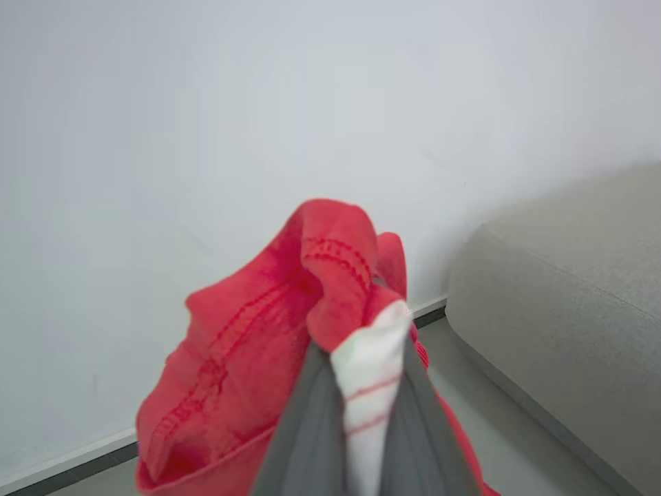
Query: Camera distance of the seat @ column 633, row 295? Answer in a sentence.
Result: From where the picture was taken, the seat @ column 633, row 295 is about 38.7 cm away.
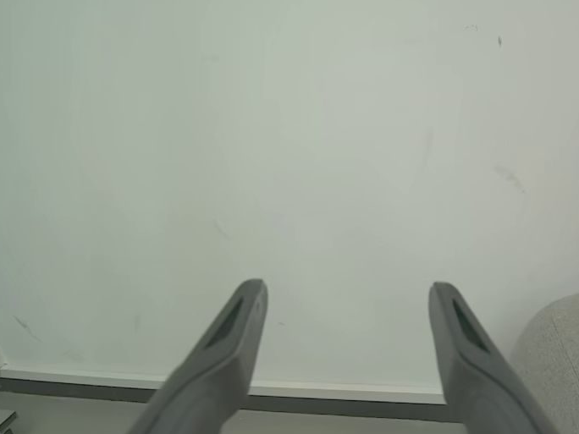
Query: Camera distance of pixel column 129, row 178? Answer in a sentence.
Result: From where the picture was taken, pixel column 129, row 178 is about 67.4 cm away.
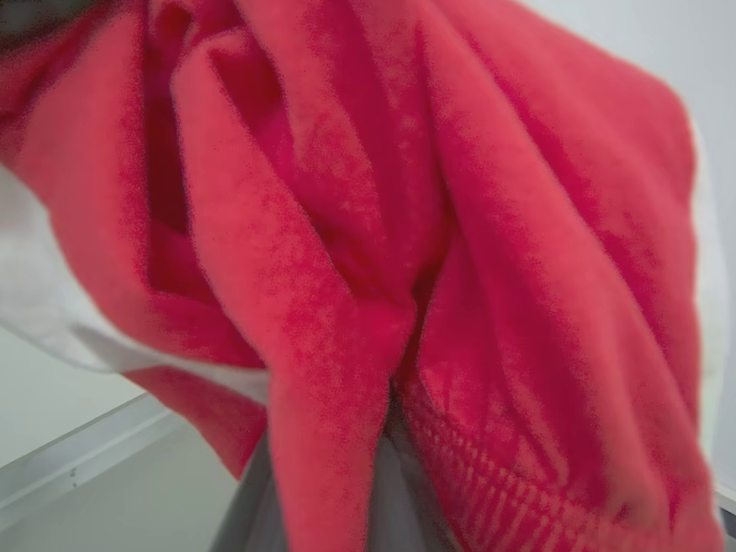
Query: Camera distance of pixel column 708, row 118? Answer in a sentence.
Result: From where the picture was taken, pixel column 708, row 118 is about 39.9 cm away.
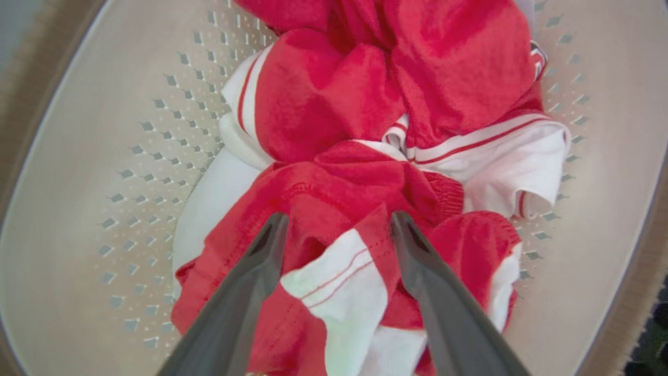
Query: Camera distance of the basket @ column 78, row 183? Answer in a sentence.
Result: From where the picture was taken, the basket @ column 78, row 183 is about 10.2 cm away.
